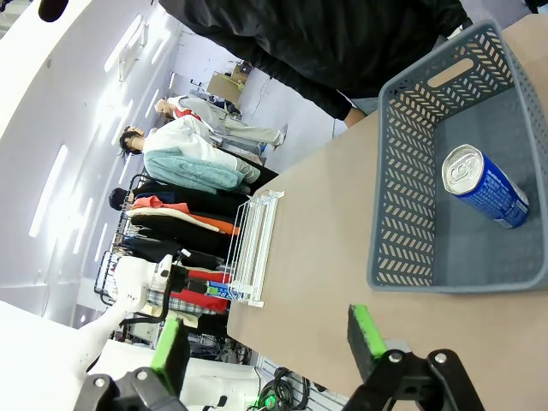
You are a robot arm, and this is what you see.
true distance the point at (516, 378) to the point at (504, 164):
11 in
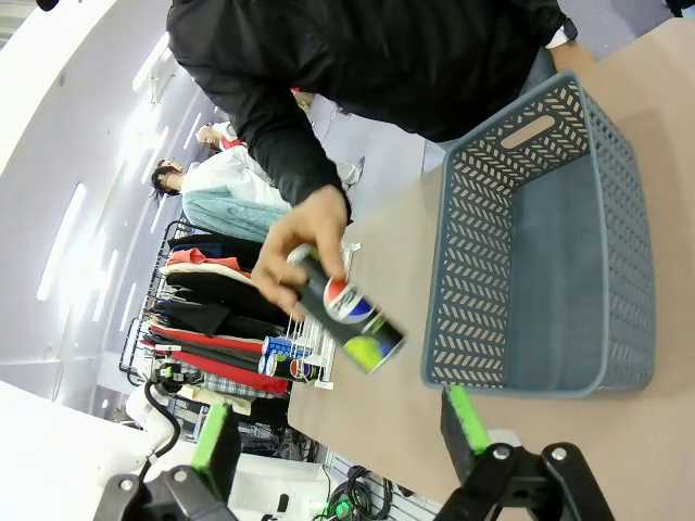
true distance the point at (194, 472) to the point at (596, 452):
16 in
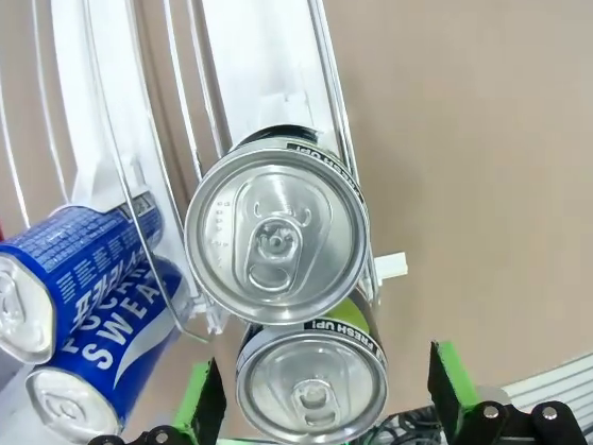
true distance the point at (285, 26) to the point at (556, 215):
10 in
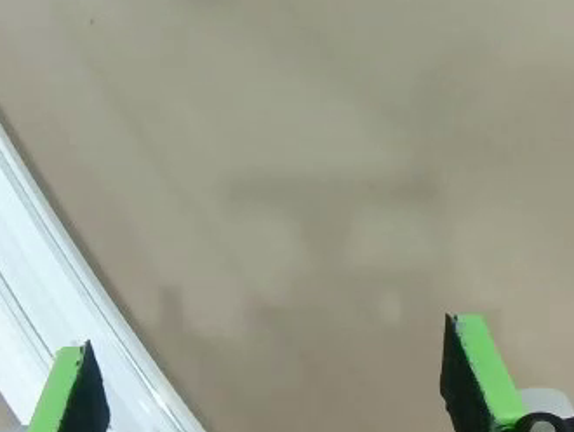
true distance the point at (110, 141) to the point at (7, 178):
2 in
